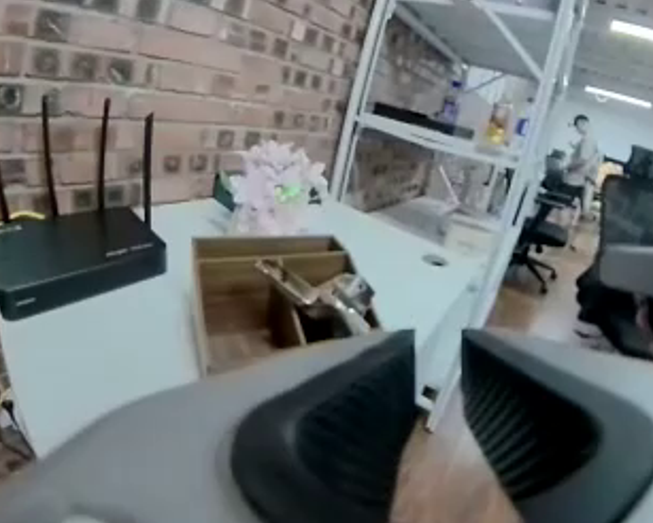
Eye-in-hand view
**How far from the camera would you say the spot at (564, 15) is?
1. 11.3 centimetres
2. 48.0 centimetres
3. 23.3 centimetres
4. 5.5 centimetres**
2.

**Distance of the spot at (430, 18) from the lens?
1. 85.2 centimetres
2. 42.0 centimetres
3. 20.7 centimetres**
1.

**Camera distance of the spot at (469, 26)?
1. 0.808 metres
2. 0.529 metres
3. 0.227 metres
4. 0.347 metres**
1.

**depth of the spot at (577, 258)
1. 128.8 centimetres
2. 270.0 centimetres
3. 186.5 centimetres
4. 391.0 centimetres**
2.

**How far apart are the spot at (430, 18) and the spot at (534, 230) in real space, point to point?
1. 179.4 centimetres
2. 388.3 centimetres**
1.

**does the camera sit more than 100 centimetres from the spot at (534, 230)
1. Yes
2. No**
1.

